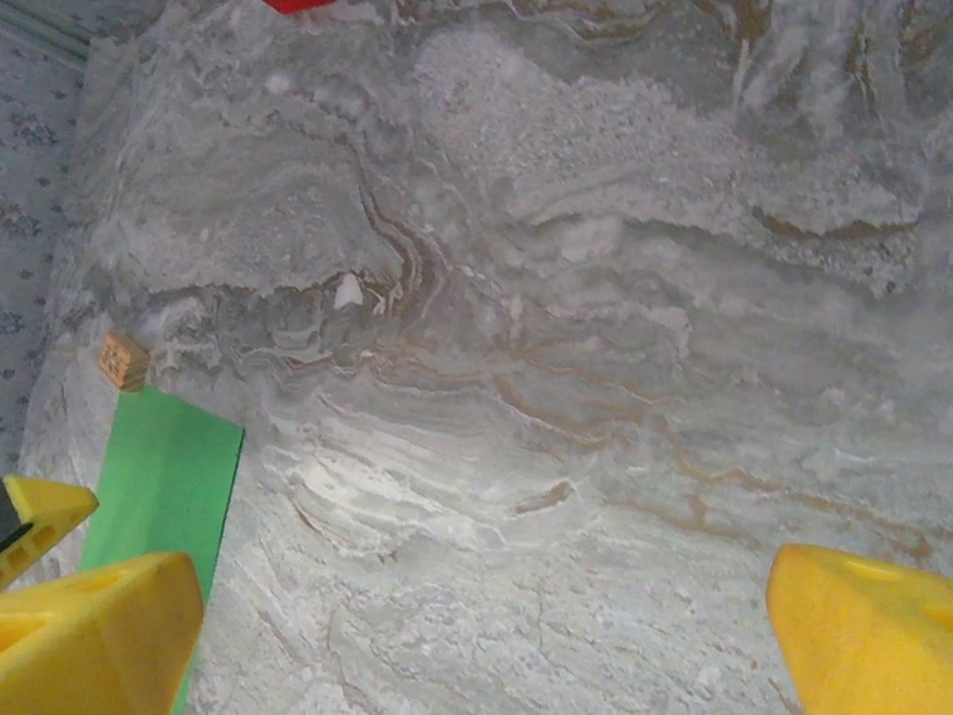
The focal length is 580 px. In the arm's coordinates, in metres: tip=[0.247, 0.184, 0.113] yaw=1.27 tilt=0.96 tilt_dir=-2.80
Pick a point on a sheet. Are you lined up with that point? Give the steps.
Sheet: at (166, 477)
Where the gripper would land, going straight down: (705, 549)
Offset right in the picture ≈ -0.347 m
Offset up in the picture ≈ 0.039 m
Picture right, in the arm's axes = (cos(yaw), sin(yaw)) = (cos(1.27), sin(1.27)) = (0.296, 0.955)
Picture up, in the arm's axes = (-sin(yaw), cos(yaw)) = (-0.955, 0.296)
Move = offset right × picture right + offset up × picture up = -0.347 × (0.296, 0.955) + 0.039 × (-0.955, 0.296) = (-0.140, -0.320) m
Target = tip + move = (0.247, 0.184) + (-0.140, -0.320) = (0.107, -0.136) m
Length of the move = √((-0.140)² + (-0.320)²) = 0.349 m
Lined up (within 0.02 m)? 0.349 ≥ 0.02, so no
